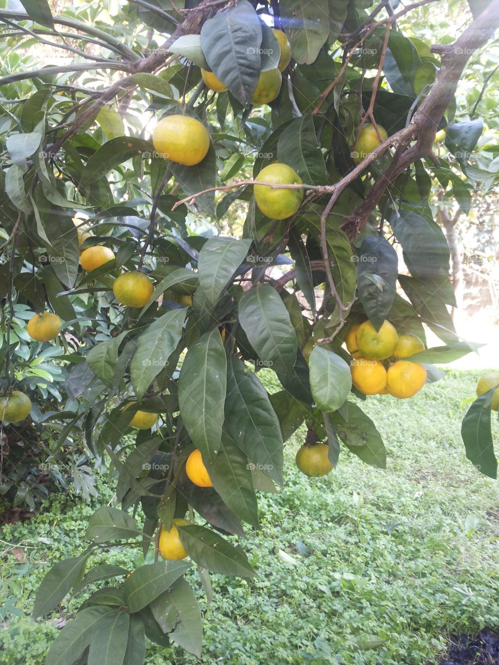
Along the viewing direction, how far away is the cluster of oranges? 90.6 centimetres
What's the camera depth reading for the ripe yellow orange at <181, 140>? 83.4 centimetres
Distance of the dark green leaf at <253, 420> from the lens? 81.2 centimetres
